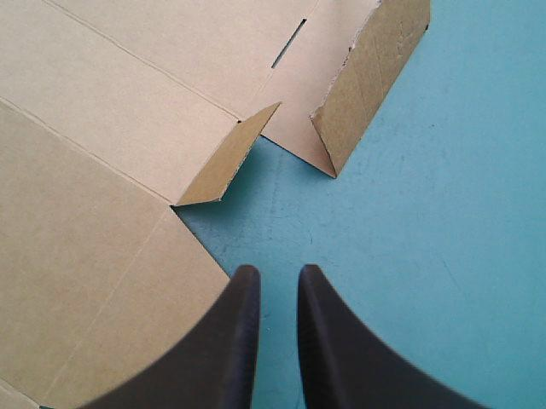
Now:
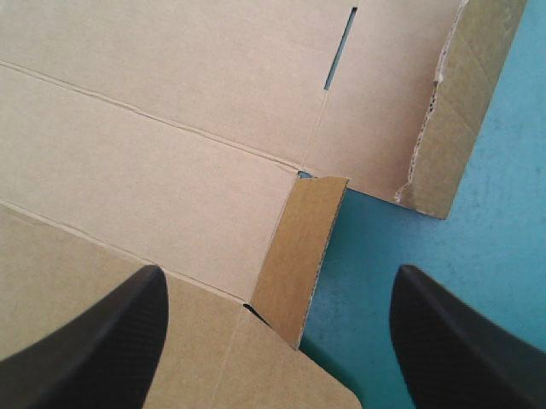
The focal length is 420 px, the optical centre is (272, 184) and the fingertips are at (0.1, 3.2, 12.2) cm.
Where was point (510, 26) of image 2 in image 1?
[402, 54]
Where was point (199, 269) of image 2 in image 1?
[139, 172]
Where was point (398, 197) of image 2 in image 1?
[312, 114]
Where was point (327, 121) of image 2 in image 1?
[268, 90]
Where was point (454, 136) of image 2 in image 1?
[353, 103]
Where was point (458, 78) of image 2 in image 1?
[363, 58]
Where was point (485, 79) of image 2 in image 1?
[380, 78]
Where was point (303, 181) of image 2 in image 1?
[240, 125]
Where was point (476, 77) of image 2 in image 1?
[374, 70]
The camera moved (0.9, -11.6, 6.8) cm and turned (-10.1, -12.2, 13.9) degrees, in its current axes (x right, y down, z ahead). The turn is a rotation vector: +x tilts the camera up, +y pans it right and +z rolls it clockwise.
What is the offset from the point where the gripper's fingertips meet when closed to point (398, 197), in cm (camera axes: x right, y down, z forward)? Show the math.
Same point in image 1: (312, 114)
Lens distortion: small
Without the rotation = (312, 114) rotated by (10.1, 12.2, -13.9) degrees = (380, 11)
Disparity in y = 11 - 197 = -186 px
Pixels from centre = 11 - 184 = -173 px
Depth = (focal length * move down - pixels from centre * move ahead) / disparity = (420 * (-11.6) - (-173) * 6.8) / (-186) = (-4872 - (-1176.4)) / (-186) = -3695.6 / (-186) = 19.9 cm
Right of the camera = (x - centre x) * depth / focal length = (398 - 272) * 19.9 / 420 = 6.0 cm
Down from the camera = (y - centre y) * depth / focal length = (197 - 184) * 19.9 / 420 = 0.6 cm
From the fingertips = (right, down, depth) - fingertips = (6.0, 0.6, 19.9) - (0.1, 3.2, 12.2) = (5.9, -2.6, 7.7) cm
If I closed now, would that point be between the fingertips? no
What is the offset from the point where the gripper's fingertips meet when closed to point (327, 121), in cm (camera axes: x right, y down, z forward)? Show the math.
Same point in image 1: (268, 90)
Lens distortion: small
Without the rotation = (268, 90) rotated by (10.1, 12.2, -13.9) degrees = (326, -1)
Disparity in y = -1 - 121 = -122 px
Pixels from centre = -1 - 184 = -185 px
Depth = (focal length * move down - pixels from centre * move ahead) / disparity = (420 * (-11.6) - (-185) * 6.8) / (-122) = (-4872 - (-1258)) / (-122) = -3614 / (-122) = 29.6 cm
Right of the camera = (x - centre x) * depth / focal length = (327 - 272) * 29.6 / 420 = 3.9 cm
Down from the camera = (y - centre y) * depth / focal length = (121 - 184) * 29.6 / 420 = -4.4 cm
From the fingertips = (right, down, depth) - fingertips = (3.9, -4.4, 29.6) - (0.1, 3.2, 12.2) = (3.8, -7.6, 17.4) cm
If I closed now, would that point be between the fingertips? no
